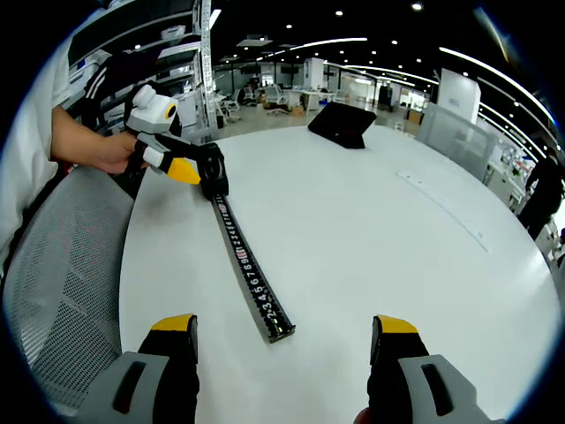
pixel (385, 199) or pixel (360, 362) nearer camera: Pixel (360, 362)
pixel (266, 253) or pixel (372, 158) nearer camera: Pixel (266, 253)
pixel (229, 193) or pixel (439, 283) nearer camera: Pixel (439, 283)
point-to-point distance pixel (372, 158)–pixel (177, 314): 52 centimeters
